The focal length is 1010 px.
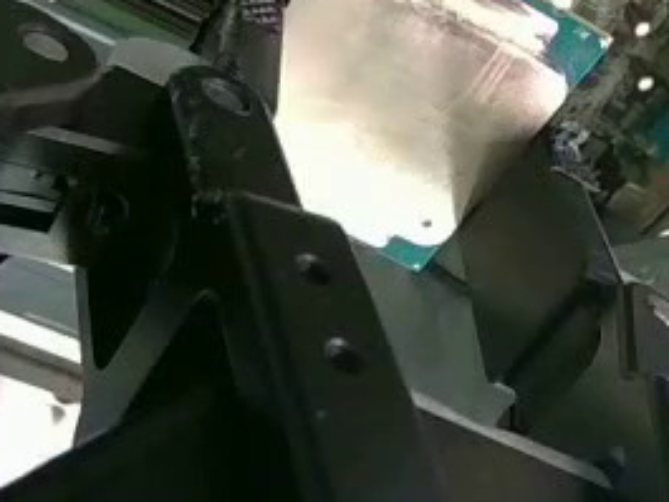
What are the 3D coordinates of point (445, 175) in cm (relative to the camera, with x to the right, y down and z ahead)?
(1.7, -1.2, 15.4)

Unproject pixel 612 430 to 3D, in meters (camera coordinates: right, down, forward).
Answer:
(0.028, 0.018, 0.101)

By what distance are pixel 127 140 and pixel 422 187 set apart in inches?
2.39

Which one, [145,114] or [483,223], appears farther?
[483,223]

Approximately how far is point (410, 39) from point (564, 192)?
30 mm

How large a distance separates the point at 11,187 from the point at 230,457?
0.140 feet

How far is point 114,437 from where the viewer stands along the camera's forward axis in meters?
0.07

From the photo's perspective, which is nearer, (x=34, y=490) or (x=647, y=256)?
(x=34, y=490)

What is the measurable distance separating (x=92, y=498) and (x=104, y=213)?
0.05 meters

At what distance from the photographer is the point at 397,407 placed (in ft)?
0.25

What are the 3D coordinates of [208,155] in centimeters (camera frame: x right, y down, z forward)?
(-1.3, -1.0, 9.9)

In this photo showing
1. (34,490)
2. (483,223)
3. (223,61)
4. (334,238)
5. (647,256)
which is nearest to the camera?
(34,490)

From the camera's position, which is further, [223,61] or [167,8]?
[167,8]

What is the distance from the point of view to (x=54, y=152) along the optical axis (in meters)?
0.10

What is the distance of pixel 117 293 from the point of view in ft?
0.35

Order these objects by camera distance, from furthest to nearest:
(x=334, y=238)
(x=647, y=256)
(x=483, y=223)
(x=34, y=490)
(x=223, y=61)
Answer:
(x=647, y=256) > (x=483, y=223) > (x=223, y=61) > (x=334, y=238) > (x=34, y=490)

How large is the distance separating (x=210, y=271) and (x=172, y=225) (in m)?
0.01

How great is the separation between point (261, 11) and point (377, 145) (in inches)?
1.13

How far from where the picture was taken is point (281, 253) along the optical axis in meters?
0.09

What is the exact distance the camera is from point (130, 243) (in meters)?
0.11

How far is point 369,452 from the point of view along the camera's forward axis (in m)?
0.07

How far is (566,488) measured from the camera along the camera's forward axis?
9.0cm

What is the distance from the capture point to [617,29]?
0.34 metres
